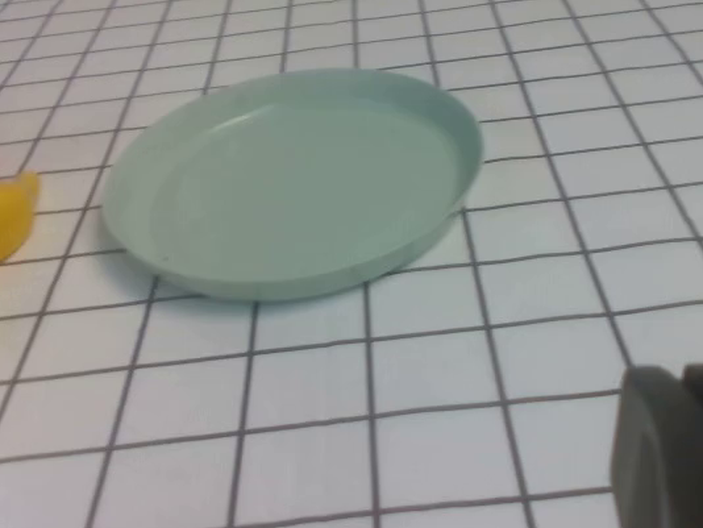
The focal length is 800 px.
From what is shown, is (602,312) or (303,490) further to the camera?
(602,312)

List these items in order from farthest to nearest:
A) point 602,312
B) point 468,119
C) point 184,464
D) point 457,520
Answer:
point 468,119, point 602,312, point 184,464, point 457,520

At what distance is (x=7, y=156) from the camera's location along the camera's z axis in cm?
50.3

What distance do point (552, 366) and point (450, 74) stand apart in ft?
0.875

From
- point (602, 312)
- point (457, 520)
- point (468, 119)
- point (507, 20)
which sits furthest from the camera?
point (507, 20)

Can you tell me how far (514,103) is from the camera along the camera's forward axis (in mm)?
478

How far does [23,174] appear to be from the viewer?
18.53 inches

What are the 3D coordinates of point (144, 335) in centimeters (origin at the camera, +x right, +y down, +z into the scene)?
(-9.0, 3.1, 34.9)

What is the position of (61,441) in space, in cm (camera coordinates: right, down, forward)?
(-11.0, 6.8, 30.8)

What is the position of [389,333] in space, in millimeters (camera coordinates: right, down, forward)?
(16, 29, 333)

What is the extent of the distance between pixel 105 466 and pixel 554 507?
16.1 centimetres

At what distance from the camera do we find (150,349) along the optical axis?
1.119ft

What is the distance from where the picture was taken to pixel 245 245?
386 millimetres

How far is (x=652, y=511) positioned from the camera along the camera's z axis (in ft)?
0.325

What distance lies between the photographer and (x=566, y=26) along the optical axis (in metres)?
0.553

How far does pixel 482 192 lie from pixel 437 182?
23mm

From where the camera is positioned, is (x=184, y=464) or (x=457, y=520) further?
(x=184, y=464)

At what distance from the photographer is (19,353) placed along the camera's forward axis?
13.79 inches

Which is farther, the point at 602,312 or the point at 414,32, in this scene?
the point at 414,32

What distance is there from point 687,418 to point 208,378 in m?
0.247

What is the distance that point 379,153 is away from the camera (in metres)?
0.437

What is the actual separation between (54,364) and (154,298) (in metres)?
0.051
